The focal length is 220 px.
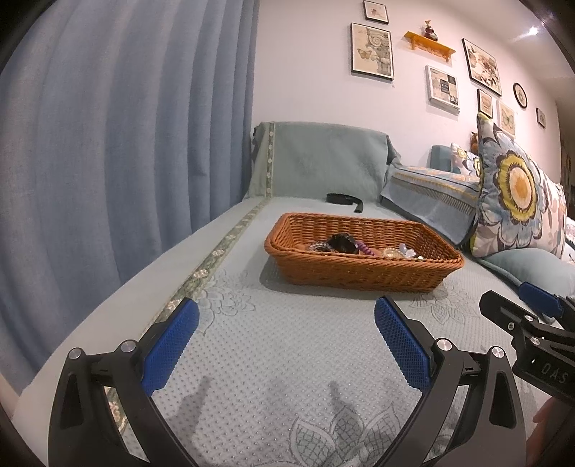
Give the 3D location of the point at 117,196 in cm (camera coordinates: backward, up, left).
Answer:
(-35.3, 8.6, 35.1)

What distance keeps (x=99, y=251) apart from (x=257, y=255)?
31.4 centimetres

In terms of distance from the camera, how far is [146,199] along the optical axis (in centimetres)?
43.0

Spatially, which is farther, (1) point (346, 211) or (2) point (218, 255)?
(1) point (346, 211)

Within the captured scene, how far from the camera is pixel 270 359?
17.9cm

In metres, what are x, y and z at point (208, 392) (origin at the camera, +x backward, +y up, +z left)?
(-0.139, -0.125, 0.063)

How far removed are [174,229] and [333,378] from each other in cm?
60.5

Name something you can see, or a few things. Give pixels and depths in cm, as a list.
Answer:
- brown wicker basket [363, 273]: 26.8 cm
- blue curtain [126, 144]: 34.5 cm
- black strap [345, 199]: 106.0 cm

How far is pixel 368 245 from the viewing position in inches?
16.18

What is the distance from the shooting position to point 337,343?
7.86 inches

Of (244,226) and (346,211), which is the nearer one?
(244,226)

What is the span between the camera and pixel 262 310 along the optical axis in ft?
0.82

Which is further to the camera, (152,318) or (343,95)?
(343,95)

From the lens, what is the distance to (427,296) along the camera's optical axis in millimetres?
268

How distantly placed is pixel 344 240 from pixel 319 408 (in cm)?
23.8

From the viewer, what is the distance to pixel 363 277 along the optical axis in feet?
0.90

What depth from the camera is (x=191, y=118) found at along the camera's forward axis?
61.8cm

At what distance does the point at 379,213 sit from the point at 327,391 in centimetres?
83.9
